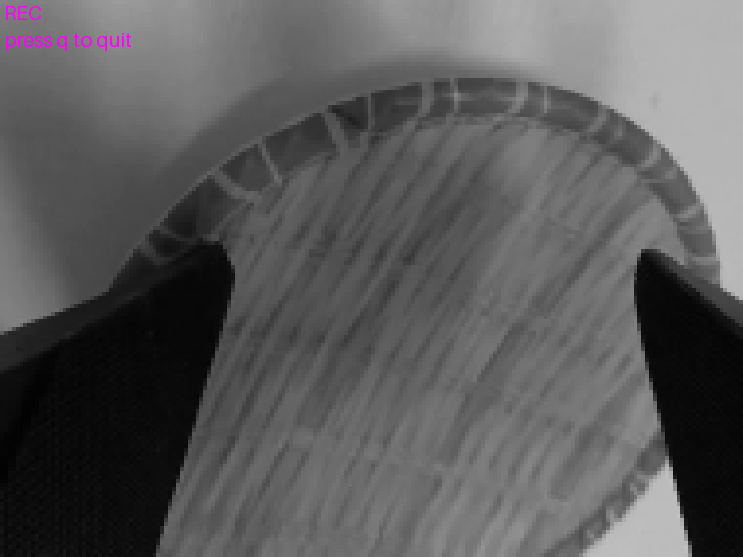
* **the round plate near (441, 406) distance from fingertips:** 6.8 cm
